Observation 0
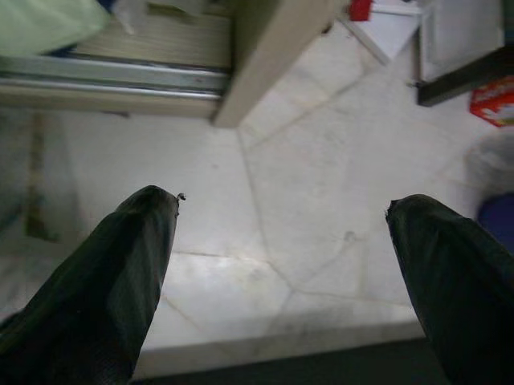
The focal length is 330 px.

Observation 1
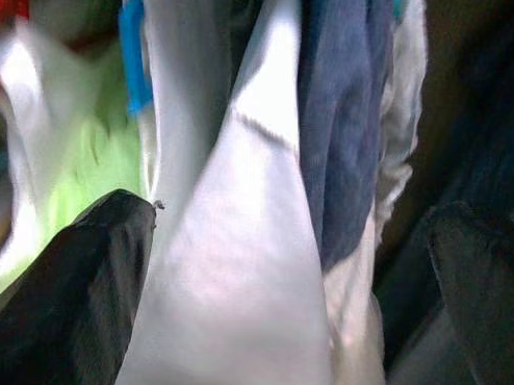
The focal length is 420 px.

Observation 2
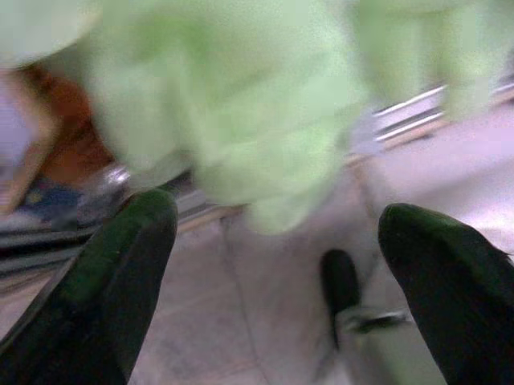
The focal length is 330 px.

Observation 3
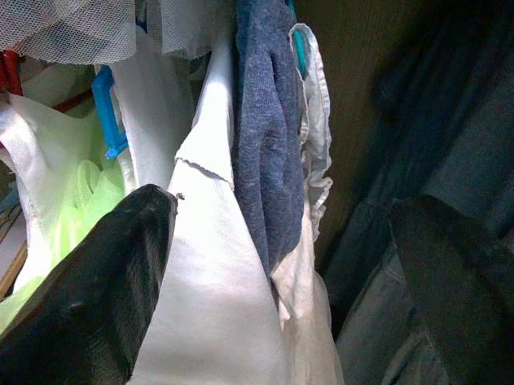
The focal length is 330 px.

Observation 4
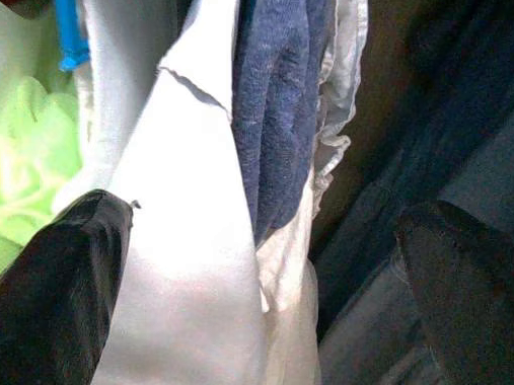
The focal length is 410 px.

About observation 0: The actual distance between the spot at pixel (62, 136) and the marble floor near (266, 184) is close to 371 millimeters.
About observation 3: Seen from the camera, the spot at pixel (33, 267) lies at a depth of 220 millimeters.
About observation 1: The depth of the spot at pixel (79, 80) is 209 millimeters.
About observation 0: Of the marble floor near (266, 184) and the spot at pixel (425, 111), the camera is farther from the spot at pixel (425, 111).
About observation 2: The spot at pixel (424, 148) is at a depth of 608 millimeters.
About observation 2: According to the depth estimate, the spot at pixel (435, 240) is 74 millimeters from the camera.
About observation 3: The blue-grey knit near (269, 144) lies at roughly 142 millimeters from the camera.
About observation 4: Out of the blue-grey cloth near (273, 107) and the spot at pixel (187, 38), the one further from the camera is the blue-grey cloth near (273, 107).
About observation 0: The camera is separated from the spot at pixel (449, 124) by 791 millimeters.
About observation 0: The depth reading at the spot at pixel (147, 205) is 82 millimeters.
